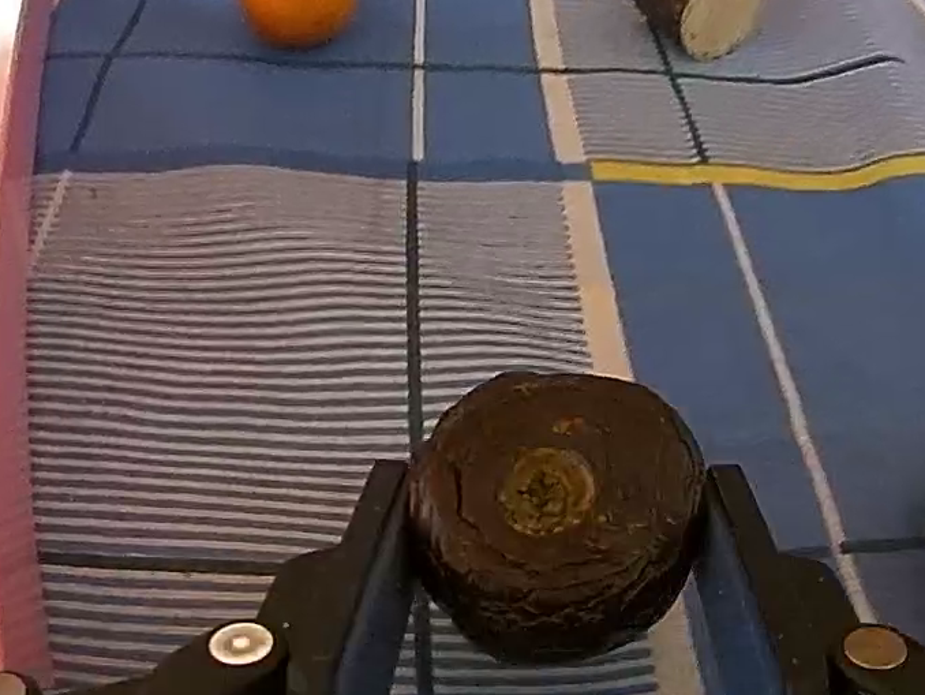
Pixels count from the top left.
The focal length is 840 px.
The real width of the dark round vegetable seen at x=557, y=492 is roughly 3.7 cm.
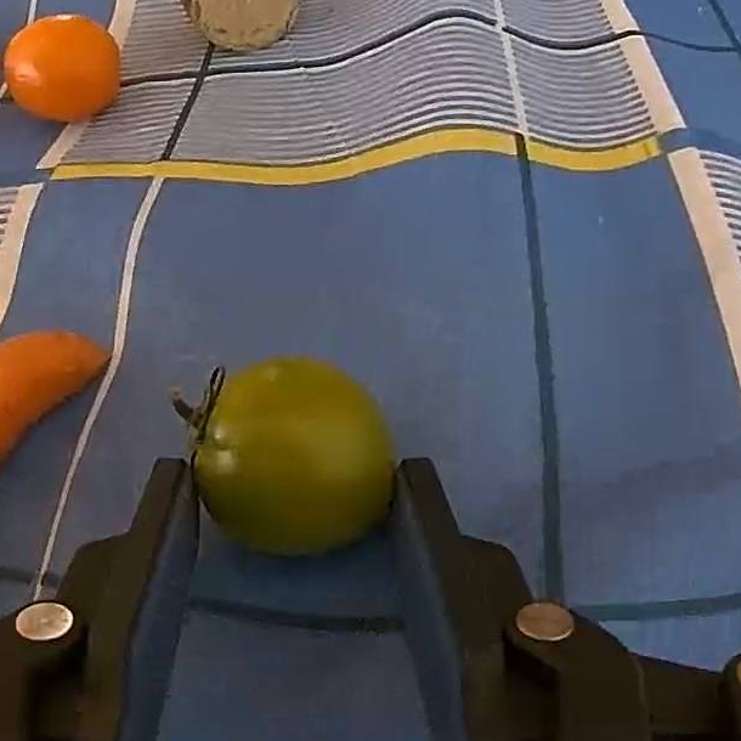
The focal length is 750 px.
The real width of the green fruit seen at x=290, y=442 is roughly 3.1 cm.
